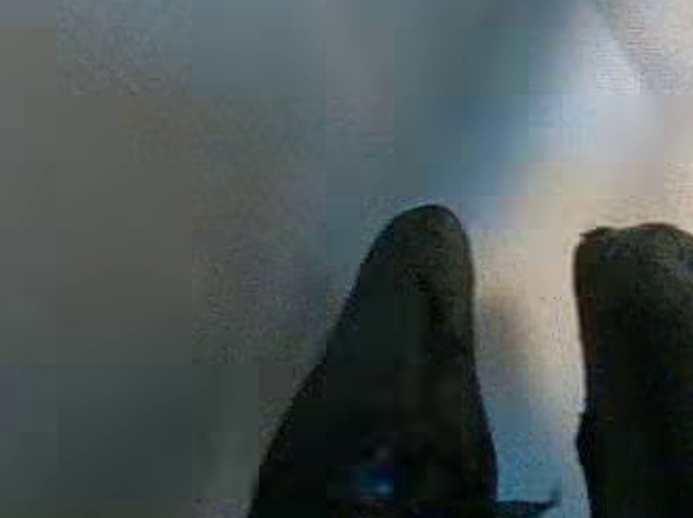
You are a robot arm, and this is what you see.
Prompt: depth of the point at (626, 127)
Tell me briefly.
Response: That's 12.9 centimetres.

Prompt: Taking depth into account, what's the distance between the point at (546, 104) and the point at (626, 127)? Tell me briefly.
Response: It comes to 1.3 centimetres.

Prompt: distance from camera to the point at (620, 13)? Tell me briefly.
Response: The point at (620, 13) sits about 13.5 centimetres away.

Prompt: How far does the point at (687, 62) lie from the point of view of this shot? Tell me briefly.
Response: 13.2 centimetres or so.

Prompt: Is the point at (546, 104) nearer the camera than the point at (670, 396), or is it the reverse? Tell me briefly.
Response: The point at (670, 396) is nearer the lens.

